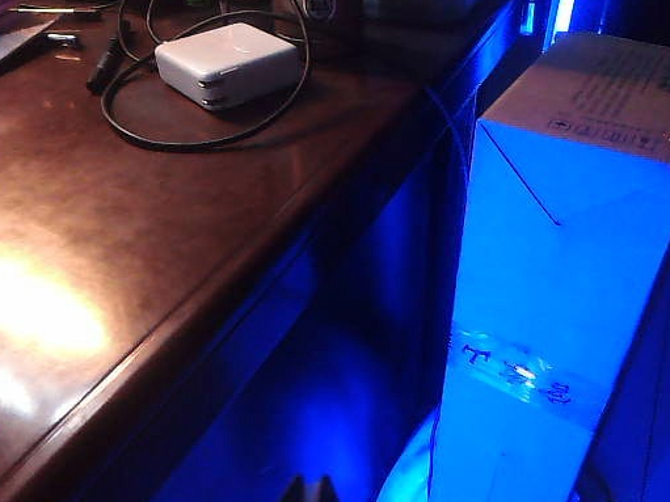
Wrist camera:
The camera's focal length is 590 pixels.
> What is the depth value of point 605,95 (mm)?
348
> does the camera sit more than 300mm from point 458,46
yes
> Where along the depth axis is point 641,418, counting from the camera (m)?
1.007
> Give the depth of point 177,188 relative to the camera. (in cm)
34.6
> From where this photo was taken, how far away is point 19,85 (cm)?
47.0
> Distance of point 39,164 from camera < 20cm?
no
